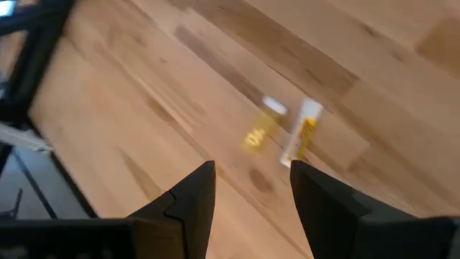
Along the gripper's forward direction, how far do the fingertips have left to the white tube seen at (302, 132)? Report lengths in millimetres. Approximately 135 mm.
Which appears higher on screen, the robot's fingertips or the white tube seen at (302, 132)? The white tube seen at (302, 132) is higher in the picture.
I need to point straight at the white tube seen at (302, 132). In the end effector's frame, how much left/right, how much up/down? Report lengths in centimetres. Shift 6.1 cm right and 3.5 cm down.
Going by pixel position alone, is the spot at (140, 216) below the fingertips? Yes.
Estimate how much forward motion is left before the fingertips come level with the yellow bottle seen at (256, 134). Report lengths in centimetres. 15.8 cm in the pointing direction.
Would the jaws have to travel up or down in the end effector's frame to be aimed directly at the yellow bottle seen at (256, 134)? It's down in the gripper's frame.
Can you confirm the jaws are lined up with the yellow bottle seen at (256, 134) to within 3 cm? No
